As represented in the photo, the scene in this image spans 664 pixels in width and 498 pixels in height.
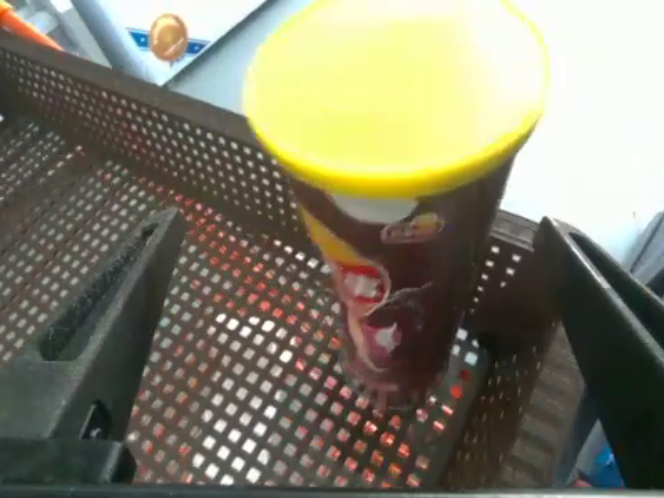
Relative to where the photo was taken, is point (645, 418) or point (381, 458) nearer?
point (645, 418)

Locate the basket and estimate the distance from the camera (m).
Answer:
(46, 180), 0.426 m

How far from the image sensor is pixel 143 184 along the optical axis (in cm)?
40.6

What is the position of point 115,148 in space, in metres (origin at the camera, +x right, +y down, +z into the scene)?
(-0.199, -0.092, 0.411)

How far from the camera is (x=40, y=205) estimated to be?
413 millimetres

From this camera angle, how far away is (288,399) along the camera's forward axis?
0.30 metres

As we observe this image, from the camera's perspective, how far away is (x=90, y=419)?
77 mm

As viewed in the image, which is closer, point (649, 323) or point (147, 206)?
point (649, 323)

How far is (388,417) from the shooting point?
0.28 metres

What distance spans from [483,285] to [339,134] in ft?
0.61

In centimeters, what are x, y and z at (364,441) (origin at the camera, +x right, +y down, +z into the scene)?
(2.0, 12.1, 28.2)

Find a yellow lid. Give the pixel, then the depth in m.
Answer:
(399, 97), 0.112 m

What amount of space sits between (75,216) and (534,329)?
380mm

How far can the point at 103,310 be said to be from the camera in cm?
9.1

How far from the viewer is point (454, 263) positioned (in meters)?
0.14

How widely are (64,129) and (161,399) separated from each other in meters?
0.30

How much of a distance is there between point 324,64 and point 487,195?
55 millimetres

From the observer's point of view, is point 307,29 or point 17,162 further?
point 17,162

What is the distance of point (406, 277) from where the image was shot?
13.6 cm
